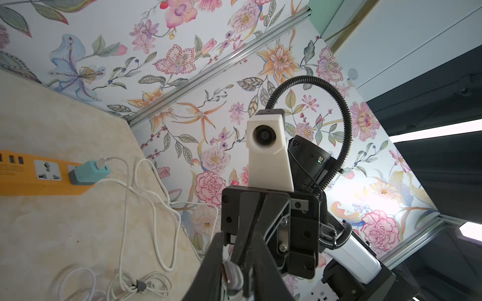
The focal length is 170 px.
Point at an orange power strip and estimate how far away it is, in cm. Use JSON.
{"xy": [47, 170], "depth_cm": 27.5}
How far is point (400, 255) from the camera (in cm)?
68.7
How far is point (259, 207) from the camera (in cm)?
14.5
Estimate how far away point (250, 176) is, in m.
0.180
